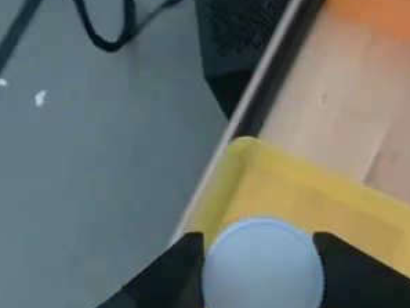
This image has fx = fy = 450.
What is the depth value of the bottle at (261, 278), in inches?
The camera sees the bottle at (261, 278) at a depth of 3.6 inches.
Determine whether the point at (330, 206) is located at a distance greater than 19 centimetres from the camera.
yep
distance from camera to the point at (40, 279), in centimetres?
Relative to the camera, the point at (40, 279) sits at a depth of 134.3 centimetres.
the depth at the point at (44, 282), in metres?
Seen from the camera, the point at (44, 282) lies at a depth of 1.338 metres.
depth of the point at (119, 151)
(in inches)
Seen from the camera, the point at (119, 151) lies at a depth of 54.7 inches.
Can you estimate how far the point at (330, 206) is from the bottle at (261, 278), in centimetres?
Straight-line distance, the bottle at (261, 278) to the point at (330, 206): 33.6 centimetres.
